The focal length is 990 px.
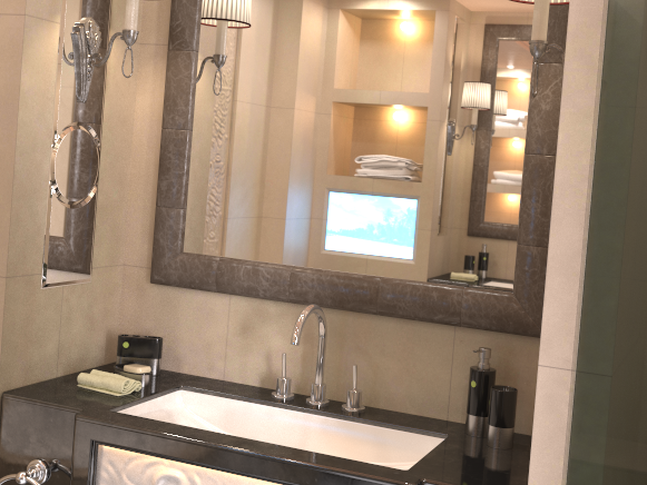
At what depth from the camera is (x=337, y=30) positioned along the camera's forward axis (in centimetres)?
256

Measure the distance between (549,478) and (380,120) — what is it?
1130mm

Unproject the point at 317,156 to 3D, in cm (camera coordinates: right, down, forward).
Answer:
(-1, -23, 260)

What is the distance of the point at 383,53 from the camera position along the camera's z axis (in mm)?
2517

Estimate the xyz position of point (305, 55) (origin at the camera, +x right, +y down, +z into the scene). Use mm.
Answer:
(-47, -498, 2600)

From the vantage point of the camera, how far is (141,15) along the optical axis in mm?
2812

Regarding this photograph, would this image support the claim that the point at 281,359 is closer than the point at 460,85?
No

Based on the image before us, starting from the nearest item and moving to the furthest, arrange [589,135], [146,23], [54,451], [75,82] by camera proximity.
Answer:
[589,135]
[54,451]
[75,82]
[146,23]

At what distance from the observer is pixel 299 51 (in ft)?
8.56

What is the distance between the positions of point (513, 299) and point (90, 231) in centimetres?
115

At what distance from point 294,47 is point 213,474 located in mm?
1123

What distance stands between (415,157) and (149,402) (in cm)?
91

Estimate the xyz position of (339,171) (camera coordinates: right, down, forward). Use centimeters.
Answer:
(4, -19, 258)

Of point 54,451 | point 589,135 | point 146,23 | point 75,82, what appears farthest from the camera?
point 146,23

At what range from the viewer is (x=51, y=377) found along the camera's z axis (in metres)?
2.62

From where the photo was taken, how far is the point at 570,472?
3.22 m

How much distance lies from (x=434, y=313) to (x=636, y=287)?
4.34 ft

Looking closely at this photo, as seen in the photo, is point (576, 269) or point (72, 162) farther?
point (72, 162)

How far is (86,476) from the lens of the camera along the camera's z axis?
2.29 m

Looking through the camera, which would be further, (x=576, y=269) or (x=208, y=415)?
(x=208, y=415)

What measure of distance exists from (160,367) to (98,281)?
12.0 inches

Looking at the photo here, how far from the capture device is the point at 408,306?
250 cm

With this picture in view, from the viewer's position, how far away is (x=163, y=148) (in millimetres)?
2762
